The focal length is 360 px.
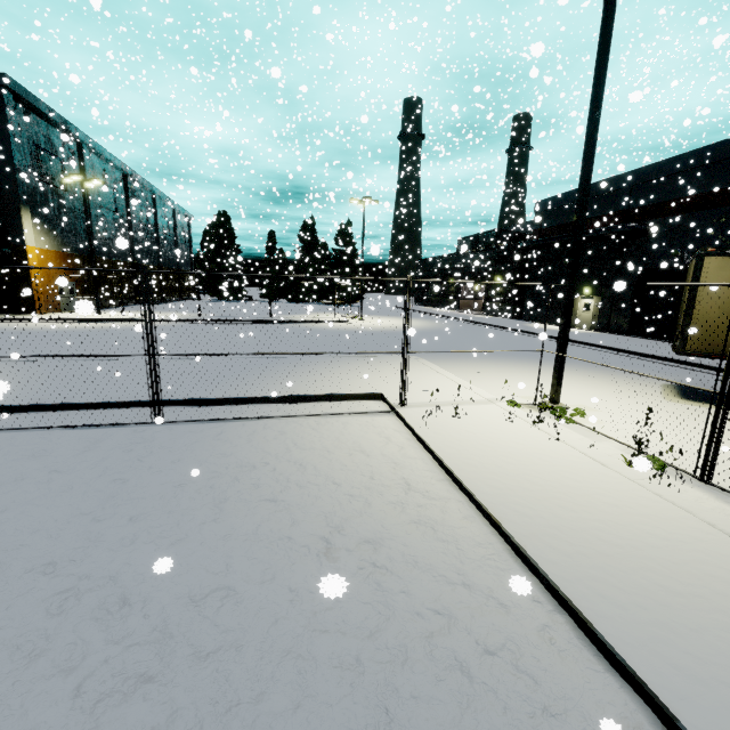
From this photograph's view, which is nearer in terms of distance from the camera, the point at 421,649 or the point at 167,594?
the point at 421,649

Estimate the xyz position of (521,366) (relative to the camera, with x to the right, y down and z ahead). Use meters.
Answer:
(6.32, 0.07, 14.71)

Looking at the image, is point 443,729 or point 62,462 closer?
point 443,729

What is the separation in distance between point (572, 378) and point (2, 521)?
47.8 feet

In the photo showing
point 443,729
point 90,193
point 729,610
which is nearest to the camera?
point 443,729

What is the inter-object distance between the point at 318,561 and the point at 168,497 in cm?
241

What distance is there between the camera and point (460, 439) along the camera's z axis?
6.68 metres

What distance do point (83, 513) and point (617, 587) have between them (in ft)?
19.5

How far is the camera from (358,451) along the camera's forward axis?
254 inches

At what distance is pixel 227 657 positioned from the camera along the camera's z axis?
2807 millimetres

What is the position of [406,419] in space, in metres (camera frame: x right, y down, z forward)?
(0.87, 1.14, 7.66)

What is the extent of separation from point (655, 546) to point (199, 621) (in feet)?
15.2

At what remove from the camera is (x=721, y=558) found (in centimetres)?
381

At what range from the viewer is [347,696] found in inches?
101

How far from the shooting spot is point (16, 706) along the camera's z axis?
2.45 meters

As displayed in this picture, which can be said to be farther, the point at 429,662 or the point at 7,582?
the point at 7,582

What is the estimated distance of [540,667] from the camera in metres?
2.80

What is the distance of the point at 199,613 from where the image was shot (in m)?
3.18

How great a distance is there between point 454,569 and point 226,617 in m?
2.20

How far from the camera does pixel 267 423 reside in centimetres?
759

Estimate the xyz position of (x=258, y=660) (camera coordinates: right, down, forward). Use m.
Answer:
(-0.82, 2.26, 2.79)

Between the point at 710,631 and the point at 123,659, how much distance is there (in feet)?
15.2

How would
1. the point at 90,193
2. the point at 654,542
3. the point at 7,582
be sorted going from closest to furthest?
the point at 7,582 → the point at 654,542 → the point at 90,193
